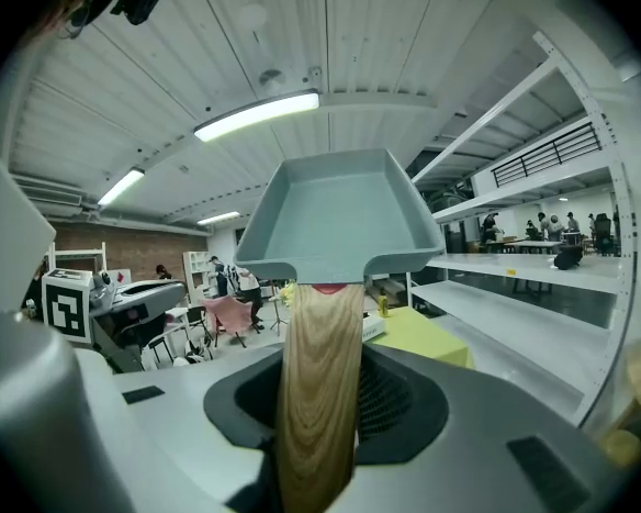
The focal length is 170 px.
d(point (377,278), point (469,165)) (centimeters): 407.0
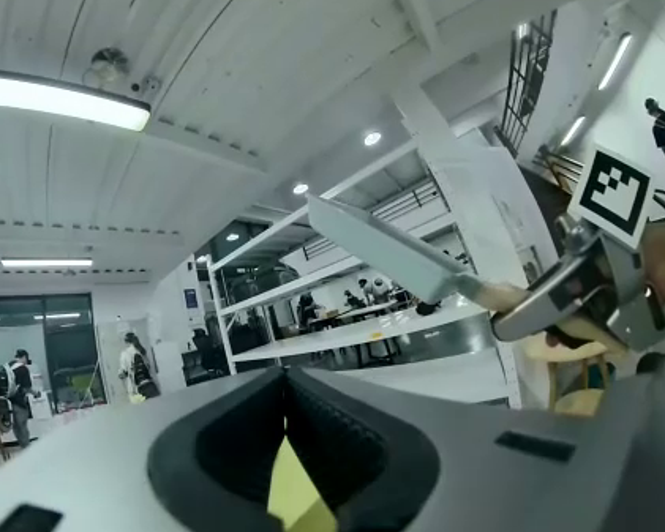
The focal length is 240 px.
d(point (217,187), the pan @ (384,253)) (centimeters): 282.9
